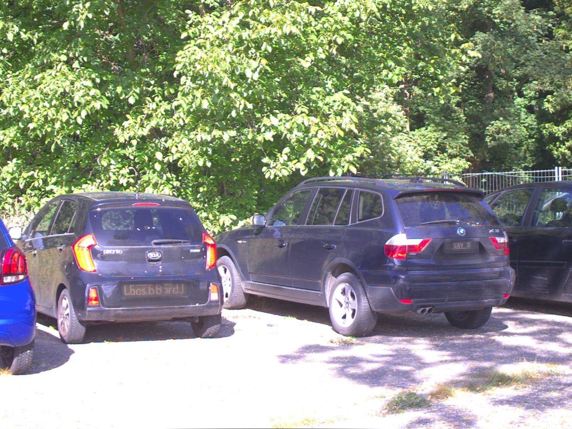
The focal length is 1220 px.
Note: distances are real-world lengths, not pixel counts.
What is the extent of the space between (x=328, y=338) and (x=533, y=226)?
3.67m

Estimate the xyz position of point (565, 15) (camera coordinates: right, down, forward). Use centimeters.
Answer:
(988, -699, 4352)

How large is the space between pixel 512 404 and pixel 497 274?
3.76m

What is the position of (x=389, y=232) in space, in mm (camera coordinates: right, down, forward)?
(1052, 182, 12540)

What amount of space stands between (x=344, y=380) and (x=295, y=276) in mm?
3764

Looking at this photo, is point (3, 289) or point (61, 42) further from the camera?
point (61, 42)

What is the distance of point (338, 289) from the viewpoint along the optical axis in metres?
13.2

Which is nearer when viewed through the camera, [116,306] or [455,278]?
[116,306]

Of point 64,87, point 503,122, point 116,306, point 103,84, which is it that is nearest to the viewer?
point 116,306

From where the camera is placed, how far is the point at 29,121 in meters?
22.4

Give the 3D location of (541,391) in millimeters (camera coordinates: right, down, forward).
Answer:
(2046, 1404, 9837)

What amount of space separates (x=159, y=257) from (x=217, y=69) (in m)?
6.83

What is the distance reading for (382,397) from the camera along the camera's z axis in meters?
9.43

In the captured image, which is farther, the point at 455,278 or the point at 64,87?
the point at 64,87

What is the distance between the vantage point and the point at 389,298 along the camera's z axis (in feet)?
40.9

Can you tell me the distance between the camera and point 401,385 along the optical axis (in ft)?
33.0

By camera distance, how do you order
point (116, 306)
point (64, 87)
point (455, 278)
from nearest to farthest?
point (116, 306) → point (455, 278) → point (64, 87)

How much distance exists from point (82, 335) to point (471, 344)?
3.96 metres

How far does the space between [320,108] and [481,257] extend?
8.28 meters

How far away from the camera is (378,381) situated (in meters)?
10.2

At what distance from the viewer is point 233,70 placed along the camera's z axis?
1824cm

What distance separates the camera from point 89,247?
464 inches

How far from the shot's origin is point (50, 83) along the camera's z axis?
20937mm
